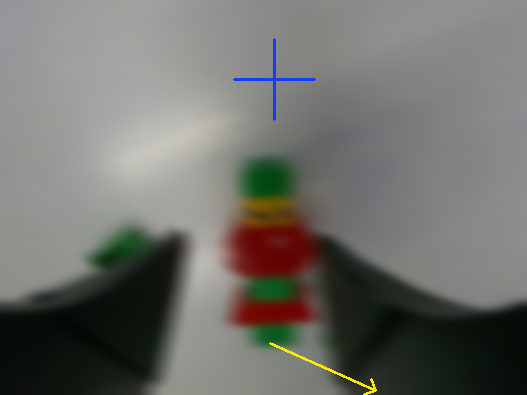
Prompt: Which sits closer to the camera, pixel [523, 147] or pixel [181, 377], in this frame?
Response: That would be pixel [523, 147].

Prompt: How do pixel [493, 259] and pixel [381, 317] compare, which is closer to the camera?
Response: The nearer one is pixel [381, 317].

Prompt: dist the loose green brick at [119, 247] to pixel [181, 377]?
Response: Just about 134 millimetres.

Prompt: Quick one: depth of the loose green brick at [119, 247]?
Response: Maybe 239 millimetres.

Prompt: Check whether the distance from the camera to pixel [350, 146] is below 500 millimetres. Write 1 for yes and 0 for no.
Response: 1

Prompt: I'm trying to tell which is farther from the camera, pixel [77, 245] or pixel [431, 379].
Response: Pixel [77, 245] is deeper.

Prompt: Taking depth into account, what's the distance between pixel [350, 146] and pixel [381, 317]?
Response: It comes to 186 millimetres.

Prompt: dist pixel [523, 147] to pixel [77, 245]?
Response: I'd say 349 millimetres.

